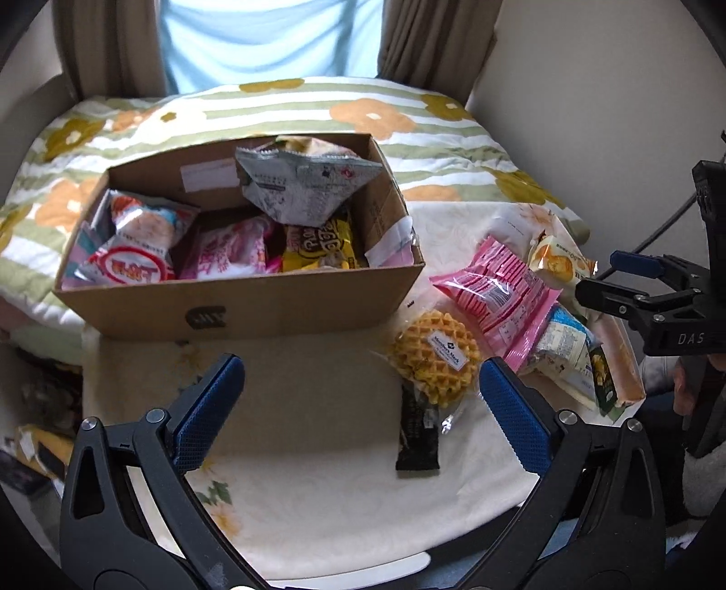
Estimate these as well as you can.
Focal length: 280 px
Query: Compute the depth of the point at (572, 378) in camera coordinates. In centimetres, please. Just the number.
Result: 21.7
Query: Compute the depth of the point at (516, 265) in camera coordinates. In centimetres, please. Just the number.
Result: 26.6
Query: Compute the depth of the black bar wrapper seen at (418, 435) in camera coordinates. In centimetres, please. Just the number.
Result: 21.4
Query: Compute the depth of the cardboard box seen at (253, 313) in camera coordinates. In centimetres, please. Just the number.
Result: 20.4
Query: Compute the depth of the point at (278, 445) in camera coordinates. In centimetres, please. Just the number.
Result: 20.0
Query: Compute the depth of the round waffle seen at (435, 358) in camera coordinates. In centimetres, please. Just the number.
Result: 23.0
